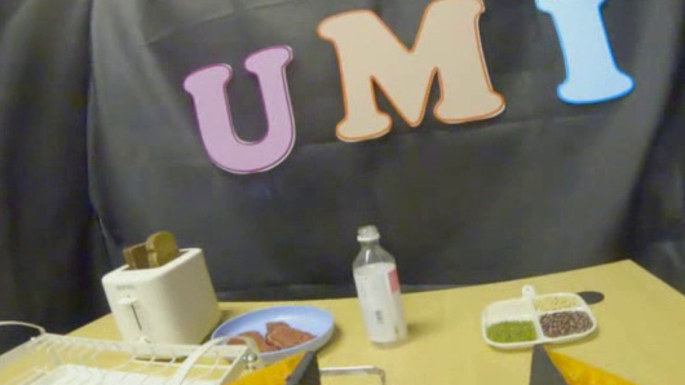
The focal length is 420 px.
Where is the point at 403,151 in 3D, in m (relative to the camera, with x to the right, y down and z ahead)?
(0.126, -0.098, 0.874)

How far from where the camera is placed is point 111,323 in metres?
0.836

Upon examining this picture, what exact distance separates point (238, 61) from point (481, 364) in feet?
2.943

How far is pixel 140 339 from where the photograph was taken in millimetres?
586

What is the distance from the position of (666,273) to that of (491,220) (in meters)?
0.411

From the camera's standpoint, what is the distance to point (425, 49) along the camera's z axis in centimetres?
83.6

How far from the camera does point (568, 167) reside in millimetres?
756

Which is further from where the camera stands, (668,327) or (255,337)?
(255,337)

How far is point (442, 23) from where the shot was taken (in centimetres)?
82.0

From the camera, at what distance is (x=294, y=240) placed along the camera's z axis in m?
0.979

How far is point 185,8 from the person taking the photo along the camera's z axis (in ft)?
3.290

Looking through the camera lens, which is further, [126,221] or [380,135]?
[126,221]

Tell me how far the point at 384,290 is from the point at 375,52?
58.5 centimetres

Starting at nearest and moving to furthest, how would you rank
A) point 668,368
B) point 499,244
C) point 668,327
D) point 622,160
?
point 668,368 < point 668,327 < point 622,160 < point 499,244

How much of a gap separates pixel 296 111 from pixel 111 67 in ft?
2.080

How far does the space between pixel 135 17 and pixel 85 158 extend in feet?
1.578

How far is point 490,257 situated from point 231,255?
619 millimetres

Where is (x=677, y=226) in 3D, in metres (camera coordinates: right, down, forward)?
(0.684, 0.084, 0.672)

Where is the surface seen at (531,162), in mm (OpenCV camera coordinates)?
(375, -71, 785)

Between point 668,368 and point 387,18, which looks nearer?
point 668,368

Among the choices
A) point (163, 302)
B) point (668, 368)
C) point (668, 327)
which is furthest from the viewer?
point (163, 302)

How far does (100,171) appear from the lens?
1.086m

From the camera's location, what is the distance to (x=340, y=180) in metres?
0.927
